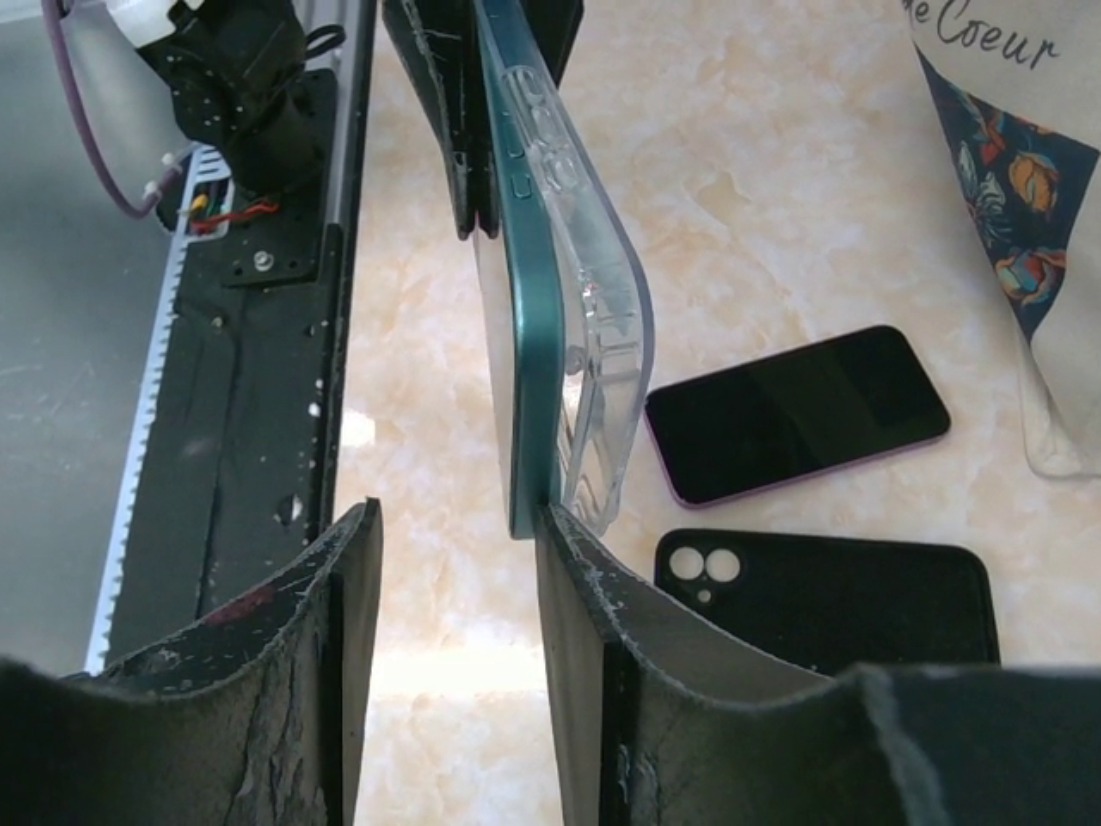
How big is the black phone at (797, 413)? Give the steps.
Actual size ≈ 14.5 cm
Edge pixels: (659, 452), (926, 377)
Size in pixels = sqrt((926 - 659)^2 + (452 - 377)^2) = 277 px
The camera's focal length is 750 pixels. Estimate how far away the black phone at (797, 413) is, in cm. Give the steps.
Distance from the camera = focal length * actual size / size in pixels = 750 * 14.5 / 277 = 39.3 cm
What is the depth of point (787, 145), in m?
0.48
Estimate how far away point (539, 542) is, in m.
0.14
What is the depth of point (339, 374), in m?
0.48
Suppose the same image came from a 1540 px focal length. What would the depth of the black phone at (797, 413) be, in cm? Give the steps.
Distance from the camera = focal length * actual size / size in pixels = 1540 * 14.5 / 277 = 80.6 cm
